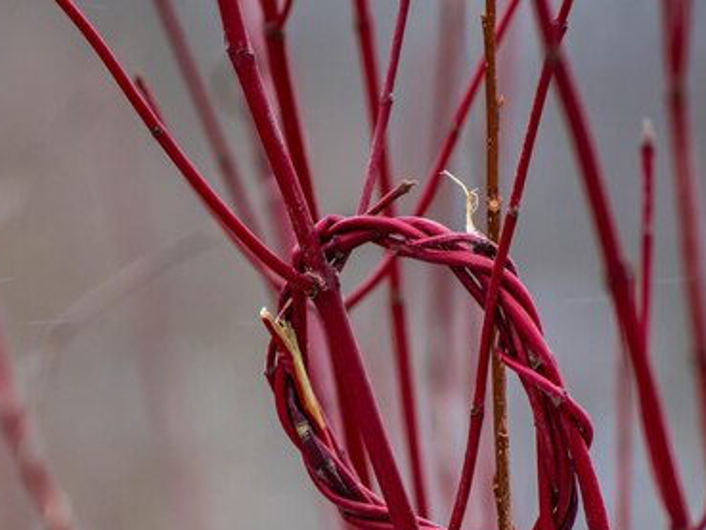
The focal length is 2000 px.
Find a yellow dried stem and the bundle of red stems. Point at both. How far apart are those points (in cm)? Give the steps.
Yellow dried stem: at (297, 366), depth ≈ 49.9 cm
Bundle of red stems: at (513, 349), depth ≈ 50.1 cm
Difference across the image ≈ 5.4 cm
Depth difference = 50.1 - 49.9 = 0.2 cm
Straight-line distance = √(difference across the image² + depth difference²) = √(5.4² + 0.2²) = 5.4 cm
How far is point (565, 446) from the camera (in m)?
0.49
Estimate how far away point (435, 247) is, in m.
0.50
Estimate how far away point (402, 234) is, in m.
0.50
